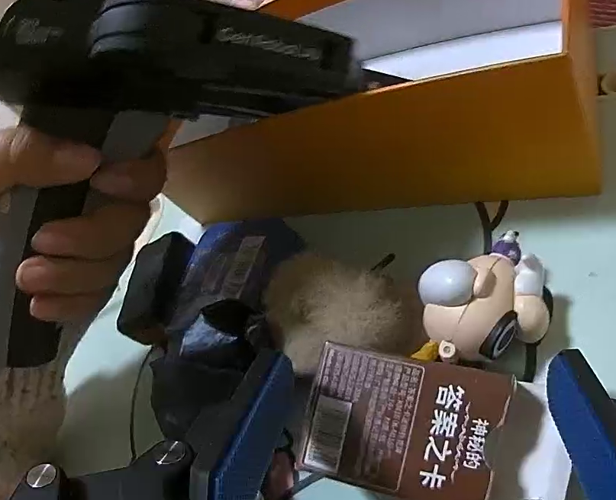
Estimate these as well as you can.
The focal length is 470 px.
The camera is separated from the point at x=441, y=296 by 13.0 cm.
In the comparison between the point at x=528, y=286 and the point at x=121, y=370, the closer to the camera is the point at x=528, y=286.
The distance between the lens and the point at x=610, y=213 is 13.1 cm.
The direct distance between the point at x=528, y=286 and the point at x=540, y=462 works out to 5.2 cm.
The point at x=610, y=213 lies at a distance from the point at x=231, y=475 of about 13.6 cm.
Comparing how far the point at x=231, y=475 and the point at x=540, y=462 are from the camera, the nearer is the point at x=231, y=475.
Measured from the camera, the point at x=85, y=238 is 13.1 cm away.
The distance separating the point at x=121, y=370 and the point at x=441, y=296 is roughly 20.7 cm.
